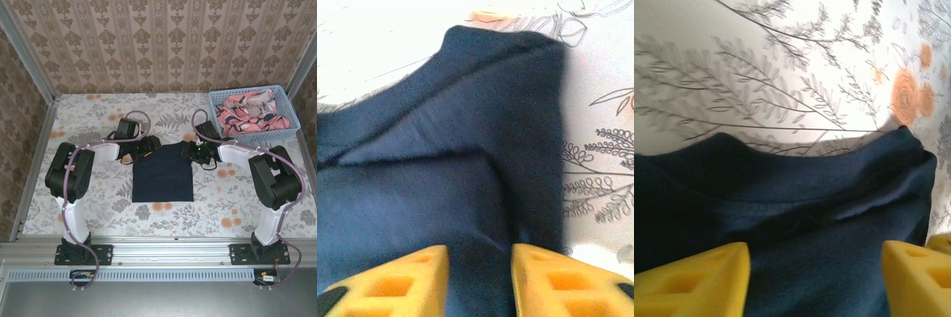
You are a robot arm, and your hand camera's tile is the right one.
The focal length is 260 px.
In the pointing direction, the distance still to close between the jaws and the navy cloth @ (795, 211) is 3 centimetres.
